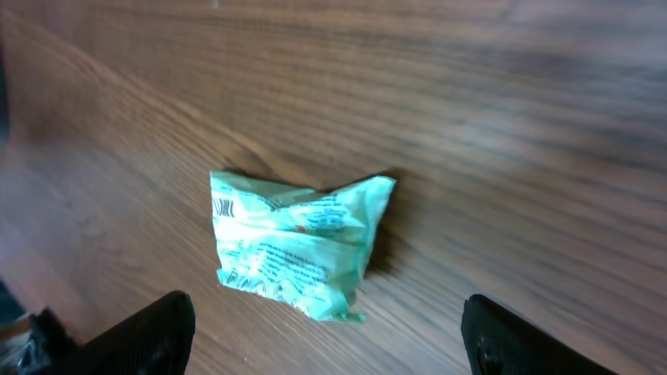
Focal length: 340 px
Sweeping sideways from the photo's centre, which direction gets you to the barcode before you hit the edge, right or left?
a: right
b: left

b

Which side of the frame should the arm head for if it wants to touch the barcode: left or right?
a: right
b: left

b

